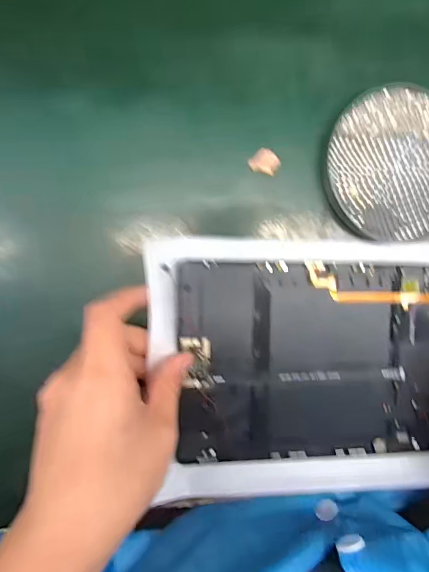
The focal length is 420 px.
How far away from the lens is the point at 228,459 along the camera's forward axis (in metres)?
0.33

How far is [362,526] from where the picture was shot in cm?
35.1

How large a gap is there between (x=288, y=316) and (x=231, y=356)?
55mm

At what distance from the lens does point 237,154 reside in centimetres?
31.2

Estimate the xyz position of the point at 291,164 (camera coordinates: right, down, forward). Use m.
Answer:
(0.061, -0.095, 0.315)

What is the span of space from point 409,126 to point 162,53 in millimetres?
193

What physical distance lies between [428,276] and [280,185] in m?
0.14

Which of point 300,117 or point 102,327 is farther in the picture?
point 300,117

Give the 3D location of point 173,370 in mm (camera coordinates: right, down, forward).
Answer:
(-28, 58, 300)

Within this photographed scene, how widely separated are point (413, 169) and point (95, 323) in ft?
0.85

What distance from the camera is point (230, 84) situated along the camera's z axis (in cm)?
30.3

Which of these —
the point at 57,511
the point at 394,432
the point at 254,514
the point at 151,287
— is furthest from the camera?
the point at 254,514

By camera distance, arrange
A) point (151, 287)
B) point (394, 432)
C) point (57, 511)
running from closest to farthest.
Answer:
point (57, 511) → point (151, 287) → point (394, 432)

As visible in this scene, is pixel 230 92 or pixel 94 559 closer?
pixel 94 559

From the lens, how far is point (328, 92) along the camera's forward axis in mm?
304

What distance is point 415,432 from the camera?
0.33m

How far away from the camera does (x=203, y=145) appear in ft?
1.02

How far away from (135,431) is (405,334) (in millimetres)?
218

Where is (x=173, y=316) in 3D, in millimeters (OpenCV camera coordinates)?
(-29, 22, 313)

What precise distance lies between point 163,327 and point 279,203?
0.420ft

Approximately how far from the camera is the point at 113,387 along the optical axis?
240 mm

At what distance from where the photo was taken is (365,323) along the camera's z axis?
32.6 centimetres

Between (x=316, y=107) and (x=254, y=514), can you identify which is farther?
(x=254, y=514)
